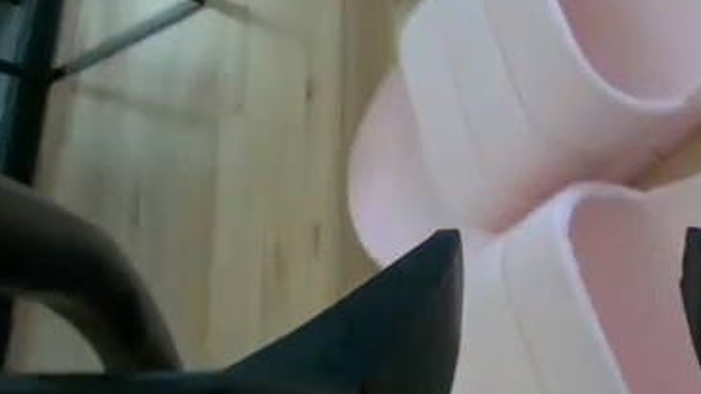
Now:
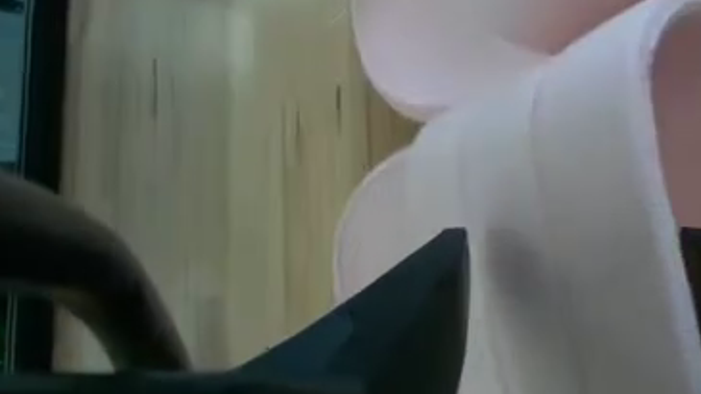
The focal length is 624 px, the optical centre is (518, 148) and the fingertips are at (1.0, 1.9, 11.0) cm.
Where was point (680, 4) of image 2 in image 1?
[581, 192]
